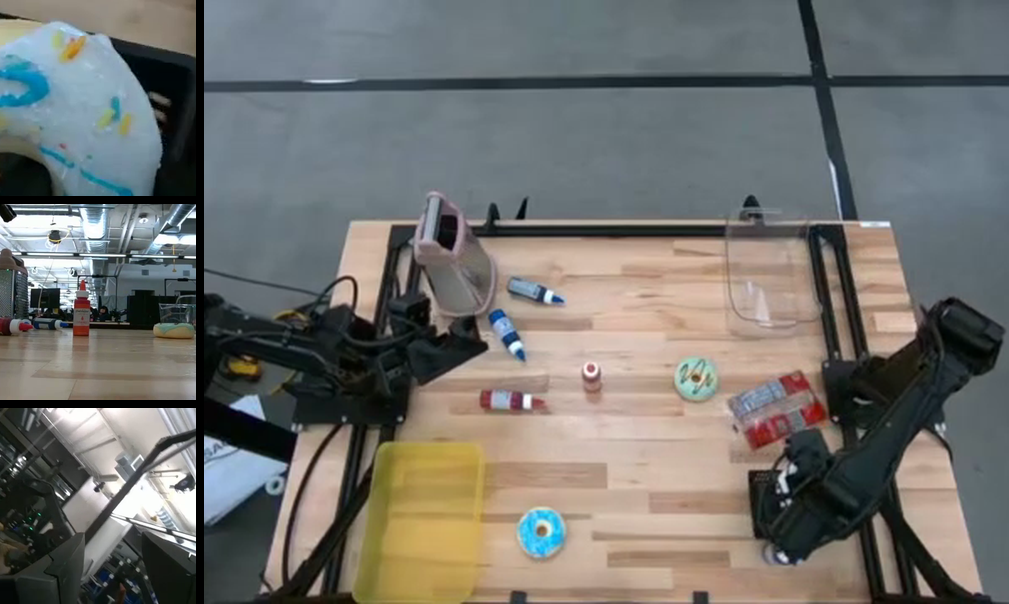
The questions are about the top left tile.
The difference in camera distance, the spot at [187, 149] minus the white-iced doughnut at pixel [27, 122], is 14.3 centimetres.
The estimated depth of the spot at [15, 1] from the camera is 17.1 centimetres.
The distance between the lens and the spot at [183, 72] is 15.0 centimetres.
Looking at the spot at [48, 16] and the spot at [64, 105], the camera sits closer to the spot at [64, 105].
Measured point to point, the spot at [72, 57] and the white-iced doughnut at pixel [27, 122] are 1.7 centimetres apart.
